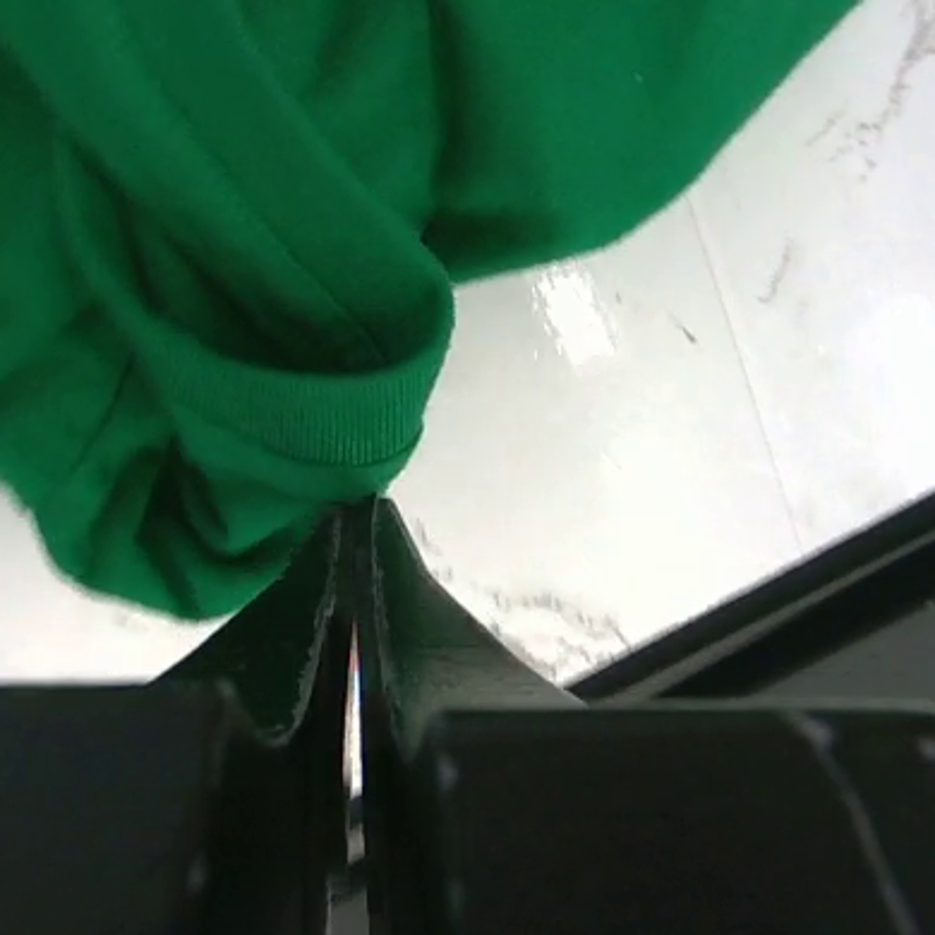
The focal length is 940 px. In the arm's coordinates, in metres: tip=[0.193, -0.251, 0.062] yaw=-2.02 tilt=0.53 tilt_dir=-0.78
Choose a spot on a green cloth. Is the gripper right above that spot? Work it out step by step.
Green cloth: at (109, 192)
Spot straight below the gripper: (313, 409)
Offset right in the picture ~ -0.034 m
Offset up in the picture ~ 0.050 m
Picture right, in the arm's axes = (cos(yaw), sin(yaw)) = (cos(-2.02), sin(-2.02)) = (-0.434, -0.901)
Picture up, in the arm's axes = (-sin(yaw), cos(yaw)) = (0.901, -0.434)
Move = offset right * picture right + offset up * picture up = -0.034 * (-0.434, -0.901) + 0.050 * (0.901, -0.434) = (0.060, 0.009) m
Target = tip + move = (0.193, -0.251) + (0.060, 0.009) = (0.253, -0.242) m
Distance to move = sqrt(0.060**2 + 0.009**2) = 0.061 m
Lined up (within 0.02 m)? 0.061 >= 0.02, so no
